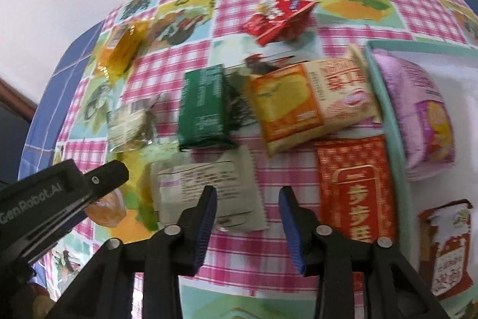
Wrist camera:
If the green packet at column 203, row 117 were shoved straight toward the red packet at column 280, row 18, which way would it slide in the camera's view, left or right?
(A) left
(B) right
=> (B) right
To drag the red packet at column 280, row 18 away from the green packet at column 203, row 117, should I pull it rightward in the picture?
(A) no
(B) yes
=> (B) yes
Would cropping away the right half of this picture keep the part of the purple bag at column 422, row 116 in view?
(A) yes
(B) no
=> (B) no
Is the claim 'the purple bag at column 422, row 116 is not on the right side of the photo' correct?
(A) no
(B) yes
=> (A) no
